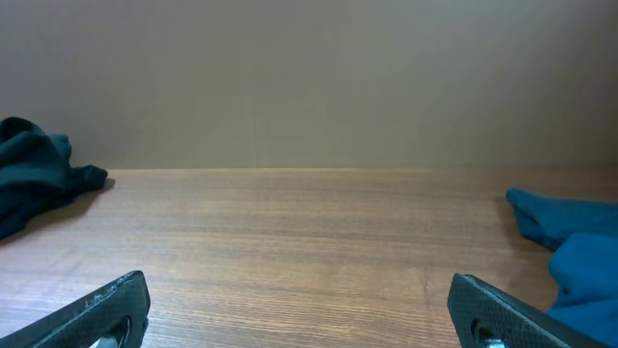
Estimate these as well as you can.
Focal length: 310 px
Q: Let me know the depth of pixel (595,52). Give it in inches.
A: 18.6 inches
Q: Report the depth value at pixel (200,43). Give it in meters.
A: 0.561 meters
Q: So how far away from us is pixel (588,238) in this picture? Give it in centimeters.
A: 29.2 centimeters
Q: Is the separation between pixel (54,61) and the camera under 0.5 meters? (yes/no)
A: no
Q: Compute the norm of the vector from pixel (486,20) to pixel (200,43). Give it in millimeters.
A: 474 millimeters
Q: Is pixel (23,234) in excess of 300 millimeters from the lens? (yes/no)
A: yes
